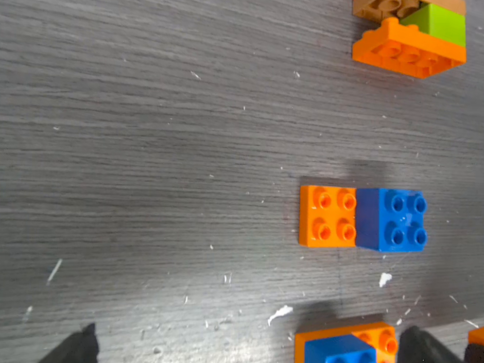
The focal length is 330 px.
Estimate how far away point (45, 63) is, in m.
0.143
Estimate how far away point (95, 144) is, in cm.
14.9
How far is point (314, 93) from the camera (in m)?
0.197
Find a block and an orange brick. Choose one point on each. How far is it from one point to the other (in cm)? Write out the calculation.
Block: pixel (326, 203), depth ≈ 17.9 cm
Orange brick: pixel (378, 333), depth ≈ 18.9 cm
Offset across the image ≈ 7.8 cm
Depth offset = 18.9 − 17.9 = 1.0 cm
Straight-line distance = √(offset across the image² + depth offset²) = √(7.8² + 1.0²) = 7.9 cm
